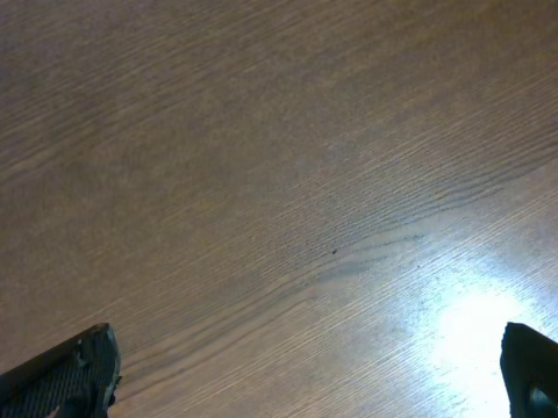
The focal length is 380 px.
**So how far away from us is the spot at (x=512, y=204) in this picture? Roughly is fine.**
The spot at (x=512, y=204) lies at roughly 11 inches from the camera.

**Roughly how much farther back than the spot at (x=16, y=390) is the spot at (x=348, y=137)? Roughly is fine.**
The camera's distance to the spot at (x=348, y=137) is greater than its distance to the spot at (x=16, y=390) by 8 inches.

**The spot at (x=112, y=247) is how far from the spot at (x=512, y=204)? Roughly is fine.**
Straight-line distance, the spot at (x=512, y=204) to the spot at (x=112, y=247): 12 inches.

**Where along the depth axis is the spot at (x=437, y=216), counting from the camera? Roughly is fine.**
In this image, the depth of the spot at (x=437, y=216) is roughly 11 inches.

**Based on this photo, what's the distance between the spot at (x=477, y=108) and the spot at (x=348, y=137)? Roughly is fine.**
The distance of the spot at (x=477, y=108) from the spot at (x=348, y=137) is about 4 inches.

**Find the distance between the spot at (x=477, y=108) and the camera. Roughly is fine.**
In camera coordinates, the spot at (x=477, y=108) has a depth of 11 inches.

